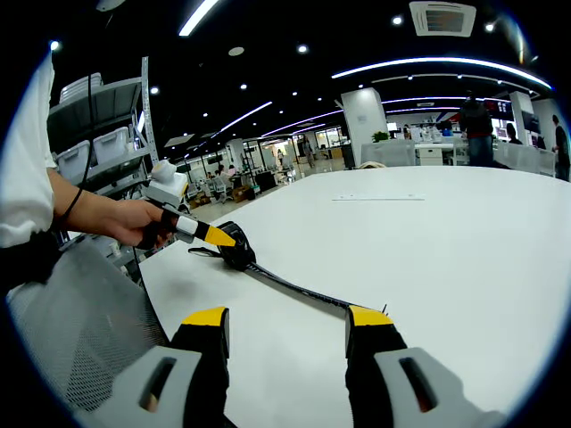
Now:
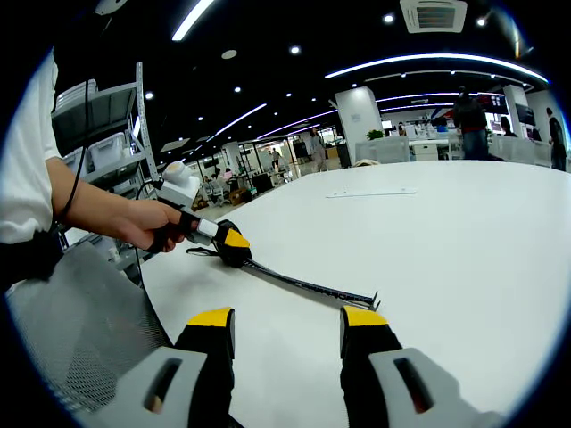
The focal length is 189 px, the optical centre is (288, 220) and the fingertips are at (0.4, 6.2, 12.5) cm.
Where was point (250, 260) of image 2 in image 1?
[254, 264]
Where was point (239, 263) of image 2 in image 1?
[243, 266]
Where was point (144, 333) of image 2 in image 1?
[144, 333]
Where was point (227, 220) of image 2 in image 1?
[231, 222]
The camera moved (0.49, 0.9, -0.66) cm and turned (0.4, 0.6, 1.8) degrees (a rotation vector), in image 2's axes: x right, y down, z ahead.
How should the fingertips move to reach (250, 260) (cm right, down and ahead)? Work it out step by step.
In image 1: (254, 264)
Lens distortion: small
Without the rotation = (254, 264) rotated by (-0.4, -0.6, -1.8) degrees = (253, 267)
Disparity in y = 267 − 260 = 7 px, too small to triangulate
Estimated depth ≈ 33.8 cm
Right of the camera ≈ -7.0 cm
Down from the camera ≈ 7.4 cm
Offset = (right, down, depth) − fingertips = (-7.0, 7.4, 33.8) − (0.4, 6.2, 12.5) = (-7.4, 1.2, 21.3) cm
Between the fingers? no
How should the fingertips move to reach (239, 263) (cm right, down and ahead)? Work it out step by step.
In image 1: (243, 266)
Lens distortion: small
Without the rotation = (243, 266) rotated by (-0.4, -0.6, -1.8) degrees = (242, 269)
Disparity in y = 269 − 263 = 6 px, too small to triangulate
Estimated depth ≈ 33.9 cm
Right of the camera ≈ -9.1 cm
Down from the camera ≈ 8.0 cm
Offset = (right, down, depth) − fingertips = (-9.1, 8.0, 33.9) − (0.4, 6.2, 12.5) = (-9.5, 1.8, 21.4) cm
Between the fingers? no
